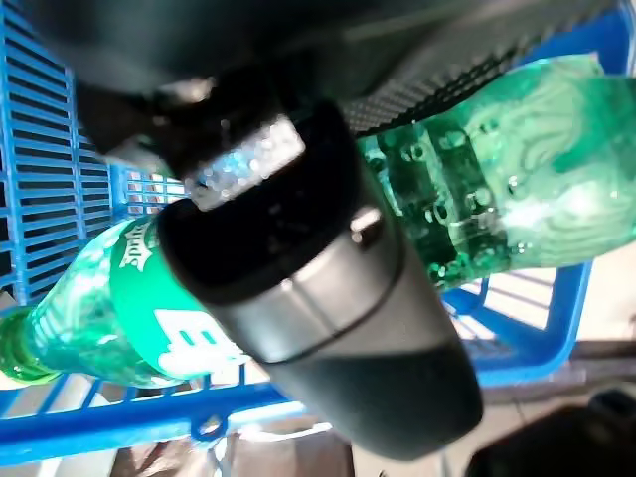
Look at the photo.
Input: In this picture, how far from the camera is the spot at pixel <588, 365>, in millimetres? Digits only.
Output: 602
